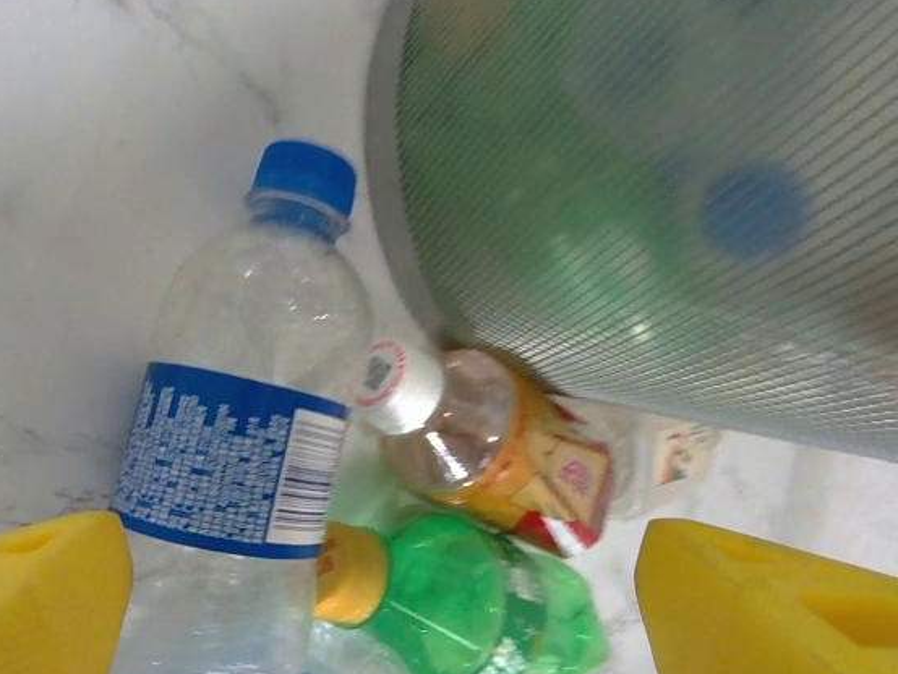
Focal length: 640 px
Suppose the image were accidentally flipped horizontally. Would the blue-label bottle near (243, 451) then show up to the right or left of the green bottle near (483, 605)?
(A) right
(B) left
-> (A)
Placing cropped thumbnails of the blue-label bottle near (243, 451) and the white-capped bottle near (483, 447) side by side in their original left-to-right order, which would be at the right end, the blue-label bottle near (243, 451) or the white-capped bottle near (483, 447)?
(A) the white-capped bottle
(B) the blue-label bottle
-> (A)
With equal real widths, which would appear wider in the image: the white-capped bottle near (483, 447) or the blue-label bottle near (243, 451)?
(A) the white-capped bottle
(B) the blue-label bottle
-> (B)
